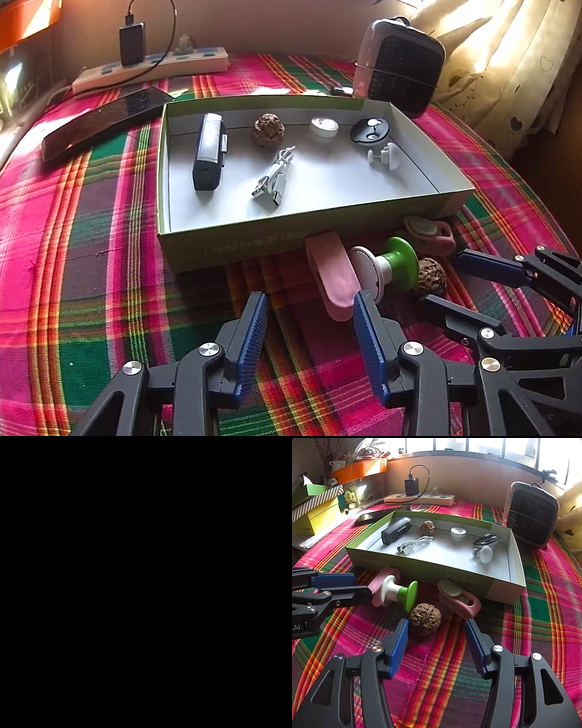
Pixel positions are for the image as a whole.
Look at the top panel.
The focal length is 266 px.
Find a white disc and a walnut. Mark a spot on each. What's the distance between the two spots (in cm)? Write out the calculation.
White disc: at (323, 128), depth ≈ 22.7 cm
Walnut: at (431, 278), depth ≈ 14.6 cm
Difference across the image ≈ 13.5 cm
Depth difference = 22.7 - 14.6 = 8.1 cm
Distance = √(difference across the image² + depth difference²) = √(13.5² + 8.1²) = 15.7 cm
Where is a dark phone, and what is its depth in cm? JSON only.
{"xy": [102, 123], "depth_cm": 19.2}
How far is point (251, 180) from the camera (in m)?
0.191
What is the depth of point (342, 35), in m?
0.465
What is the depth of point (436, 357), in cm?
7.0
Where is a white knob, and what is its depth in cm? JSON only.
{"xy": [385, 155], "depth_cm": 23.1}
